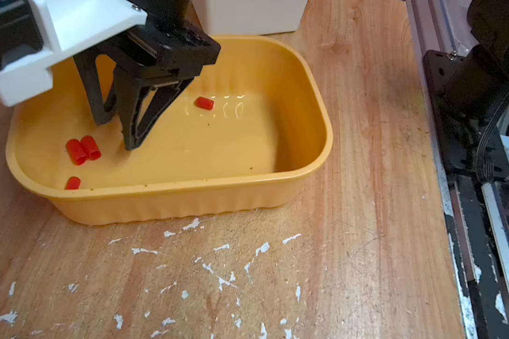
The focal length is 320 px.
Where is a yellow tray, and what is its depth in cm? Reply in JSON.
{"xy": [234, 157], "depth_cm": 31.9}
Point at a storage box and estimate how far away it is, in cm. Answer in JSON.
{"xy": [253, 6], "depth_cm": 39.4}
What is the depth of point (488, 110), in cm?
35.5
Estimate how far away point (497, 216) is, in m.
0.318
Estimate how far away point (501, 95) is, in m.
0.336
